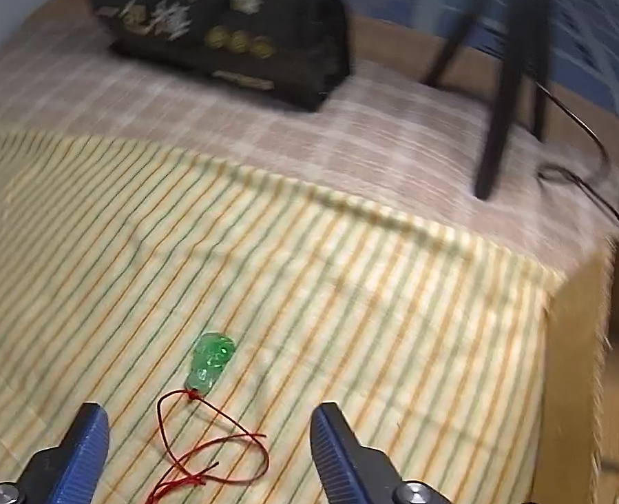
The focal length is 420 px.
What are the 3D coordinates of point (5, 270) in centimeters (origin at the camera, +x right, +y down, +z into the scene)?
(-17.5, 0.7, 20.0)

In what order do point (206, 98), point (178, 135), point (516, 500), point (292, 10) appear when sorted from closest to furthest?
1. point (516, 500)
2. point (292, 10)
3. point (178, 135)
4. point (206, 98)

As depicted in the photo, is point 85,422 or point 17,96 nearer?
point 85,422

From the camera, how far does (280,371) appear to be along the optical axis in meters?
0.181

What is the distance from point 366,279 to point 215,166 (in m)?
0.113

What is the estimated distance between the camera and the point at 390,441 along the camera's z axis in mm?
166

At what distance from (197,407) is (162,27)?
28.5cm

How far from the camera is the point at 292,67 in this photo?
26.9 centimetres

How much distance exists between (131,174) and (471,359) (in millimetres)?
221

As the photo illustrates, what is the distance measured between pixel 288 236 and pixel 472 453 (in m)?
0.141

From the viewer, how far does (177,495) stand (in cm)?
14.5

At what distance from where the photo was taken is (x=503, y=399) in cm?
17.9

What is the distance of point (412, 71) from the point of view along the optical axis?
0.343 m

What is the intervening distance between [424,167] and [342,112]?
73mm

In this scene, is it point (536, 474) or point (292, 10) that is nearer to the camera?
point (536, 474)

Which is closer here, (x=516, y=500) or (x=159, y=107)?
(x=516, y=500)

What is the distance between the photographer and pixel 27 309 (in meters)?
0.188

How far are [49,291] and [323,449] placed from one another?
0.175 m

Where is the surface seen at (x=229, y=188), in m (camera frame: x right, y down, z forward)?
(-0.045, -0.037, 0.242)

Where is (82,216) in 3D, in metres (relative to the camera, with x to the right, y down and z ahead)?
(-0.132, -0.023, 0.223)

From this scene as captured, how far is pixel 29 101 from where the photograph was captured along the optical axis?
302 mm

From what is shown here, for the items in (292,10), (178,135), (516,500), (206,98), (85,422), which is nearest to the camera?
(85,422)

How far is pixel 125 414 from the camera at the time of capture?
16.2 centimetres
